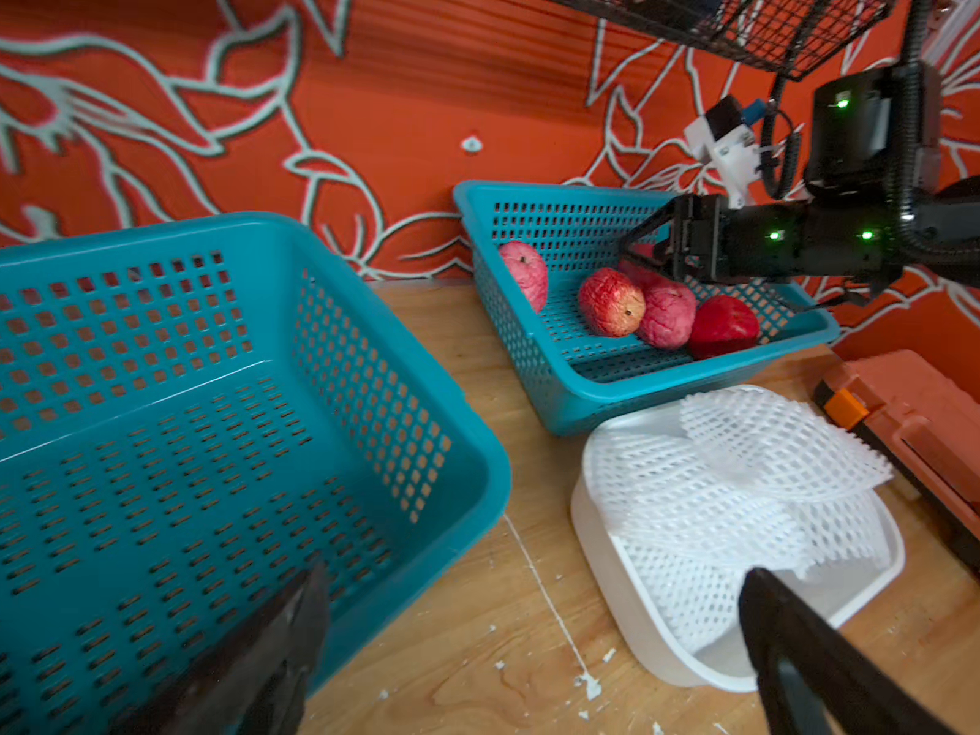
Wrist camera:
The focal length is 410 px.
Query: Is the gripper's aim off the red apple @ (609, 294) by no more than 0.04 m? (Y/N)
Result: N
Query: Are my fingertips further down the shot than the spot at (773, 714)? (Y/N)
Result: N
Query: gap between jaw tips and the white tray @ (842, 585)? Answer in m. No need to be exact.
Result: approximately 0.29 m
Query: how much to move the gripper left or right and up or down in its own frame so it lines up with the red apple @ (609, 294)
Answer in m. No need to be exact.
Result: 0.08 m to the right and 0.05 m down
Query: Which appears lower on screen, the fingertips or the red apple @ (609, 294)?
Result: the fingertips
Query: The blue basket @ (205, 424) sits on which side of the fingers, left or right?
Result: left
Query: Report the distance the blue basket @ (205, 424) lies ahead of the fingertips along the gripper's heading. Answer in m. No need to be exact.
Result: approximately 0.17 m
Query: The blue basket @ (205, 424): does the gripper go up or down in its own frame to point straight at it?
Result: down
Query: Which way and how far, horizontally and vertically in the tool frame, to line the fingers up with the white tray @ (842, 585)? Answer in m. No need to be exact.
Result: 0.20 m to the right and 0.16 m down
